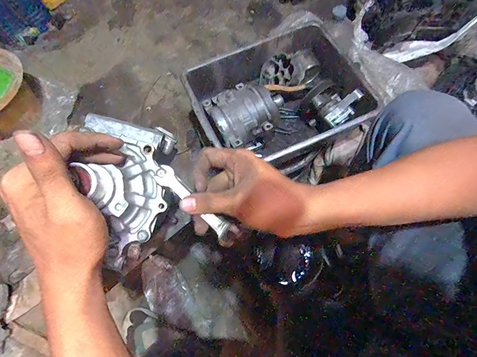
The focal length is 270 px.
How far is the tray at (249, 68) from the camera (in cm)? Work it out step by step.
Edge pixels: (201, 126), (358, 69)
Real size across the line of sight ≈ 42.7 cm
Size in the image = √((358 - 201)² + (126 - 69)²) = 167 px
Depth = focal length × real size / size in the image = 270 × 42.7 / 167 = 69.0 cm
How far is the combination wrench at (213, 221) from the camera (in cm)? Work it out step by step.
Edge pixels: (159, 167), (235, 242)
Real size across the line of sight ≈ 11.0 cm
Size in the image = √((235 - 159)² + (242 - 167)²) = 107 px
Depth = focal length × real size / size in the image = 270 × 11.0 / 107 = 27.8 cm
